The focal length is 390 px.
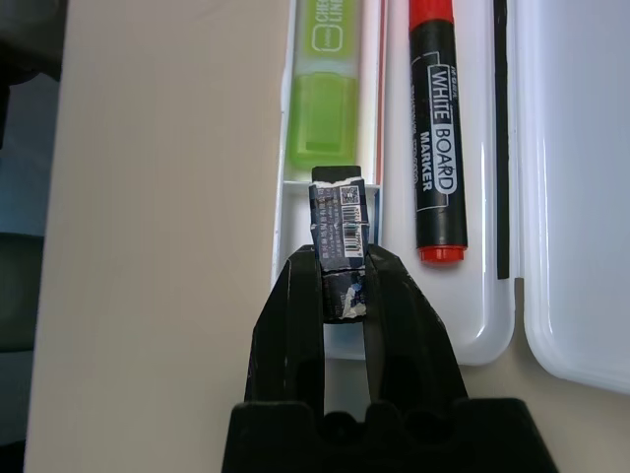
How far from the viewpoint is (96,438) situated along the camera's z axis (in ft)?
0.462

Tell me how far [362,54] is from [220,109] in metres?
0.063

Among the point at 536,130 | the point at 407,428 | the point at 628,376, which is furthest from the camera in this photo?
the point at 536,130

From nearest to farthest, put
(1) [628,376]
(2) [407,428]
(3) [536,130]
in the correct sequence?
(2) [407,428] → (1) [628,376] → (3) [536,130]

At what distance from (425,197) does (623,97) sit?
65 mm

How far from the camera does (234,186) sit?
0.155m

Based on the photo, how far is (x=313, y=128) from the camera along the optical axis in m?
0.151

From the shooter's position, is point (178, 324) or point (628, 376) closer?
point (628, 376)

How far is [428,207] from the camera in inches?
5.54

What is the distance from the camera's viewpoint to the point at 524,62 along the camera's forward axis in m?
0.147

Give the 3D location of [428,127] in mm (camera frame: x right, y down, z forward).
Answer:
(45, -41, 144)

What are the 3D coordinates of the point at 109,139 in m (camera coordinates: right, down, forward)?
(-0.082, -0.040, 0.158)

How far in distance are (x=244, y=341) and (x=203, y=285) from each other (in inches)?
1.05

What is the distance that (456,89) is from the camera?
0.482 feet

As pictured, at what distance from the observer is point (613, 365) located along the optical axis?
108 millimetres

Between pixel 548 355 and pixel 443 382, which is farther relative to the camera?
pixel 548 355

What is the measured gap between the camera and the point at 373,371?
93mm

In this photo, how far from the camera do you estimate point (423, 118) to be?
0.146m

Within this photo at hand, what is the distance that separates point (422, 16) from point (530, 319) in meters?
0.122

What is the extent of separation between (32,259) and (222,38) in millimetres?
248

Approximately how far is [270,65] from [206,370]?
0.125 meters

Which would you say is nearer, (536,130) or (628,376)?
(628,376)

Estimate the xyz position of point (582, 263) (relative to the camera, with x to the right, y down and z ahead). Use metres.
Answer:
(0.087, 0.008, 0.122)
